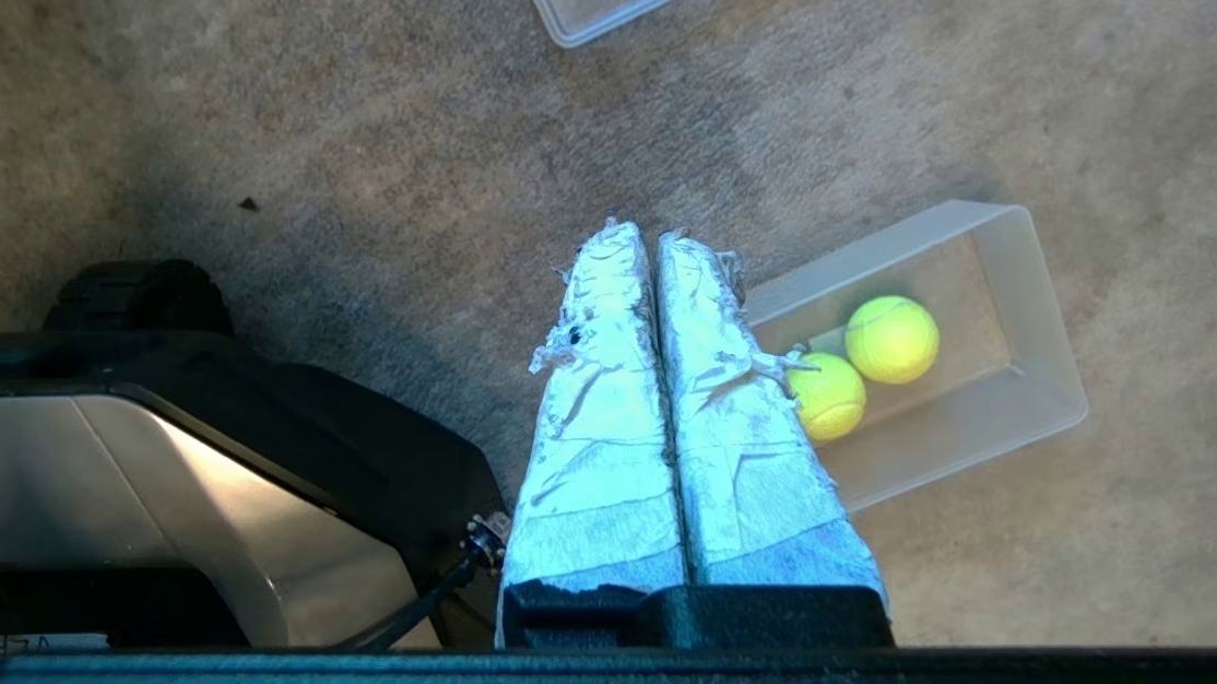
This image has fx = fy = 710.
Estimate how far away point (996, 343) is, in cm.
57.0
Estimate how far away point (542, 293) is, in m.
0.56
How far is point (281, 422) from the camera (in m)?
0.37
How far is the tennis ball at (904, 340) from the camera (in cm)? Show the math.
Real span: about 6.4 cm
Edge pixels: (845, 340), (938, 340)
Span in pixels = 938 - 845 = 93 px
Depth = focal length * real span / span in pixels = 710 * 6.4 / 93 = 48.9 cm
